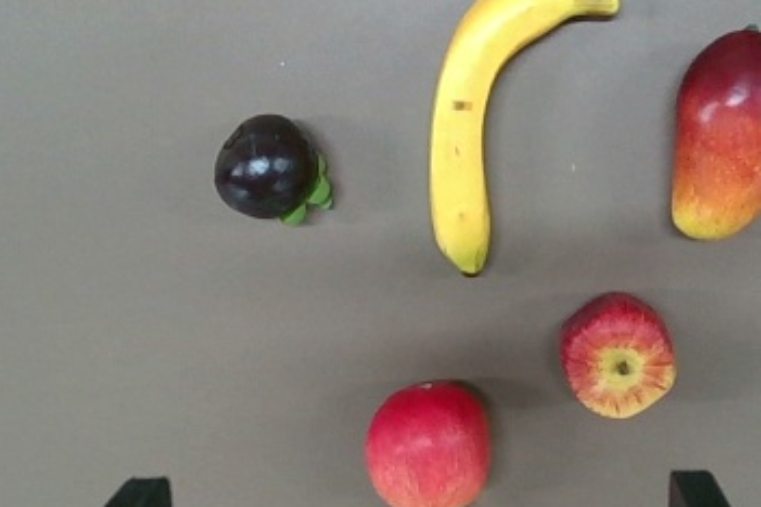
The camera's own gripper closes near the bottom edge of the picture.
[INFO] fingertips to the apple seen at column 614, row 341: 32 centimeters
[INFO] fingertip line-up move for the banana seen at column 527, row 5: 4 centimeters right, 13 centimeters up
[INFO] camera range to the banana seen at column 527, row 5: 48 centimeters
